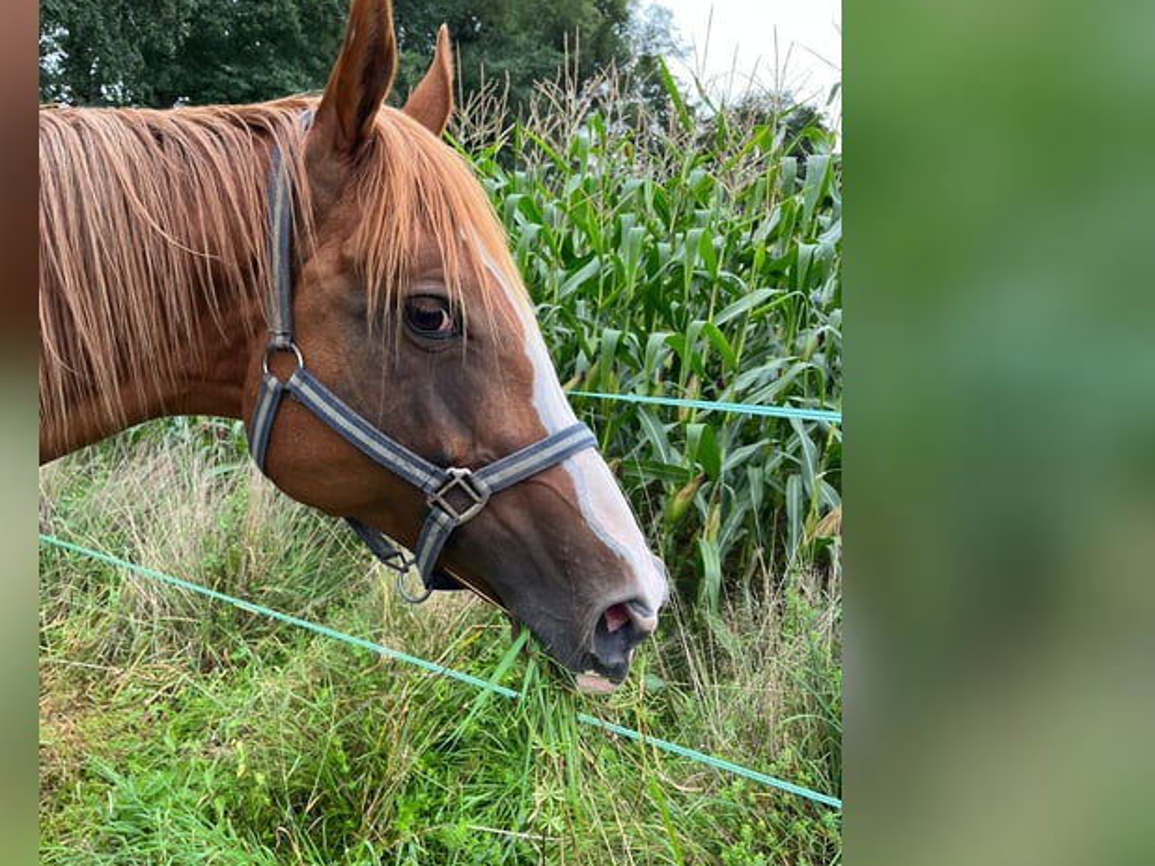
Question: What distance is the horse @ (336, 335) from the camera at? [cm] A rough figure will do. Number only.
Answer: 133

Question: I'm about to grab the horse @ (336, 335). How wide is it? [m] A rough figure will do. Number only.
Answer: 0.56

